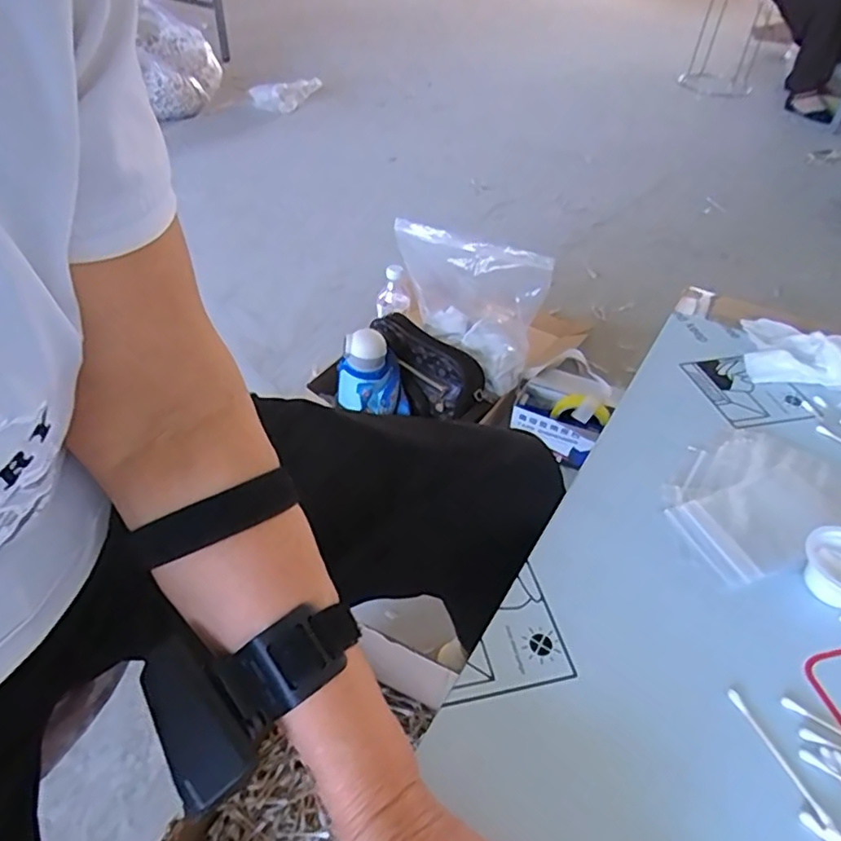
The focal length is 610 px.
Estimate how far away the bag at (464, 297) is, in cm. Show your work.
Opposite edges: (394, 230), (553, 270)
True size ≈ 29.6 cm
Size in pixels = √((553 - 394)² + (270 - 230)²) = 164 px
Distance = focal length × true size / size in pixels = 610 × 29.6 / 164 = 110.1 cm
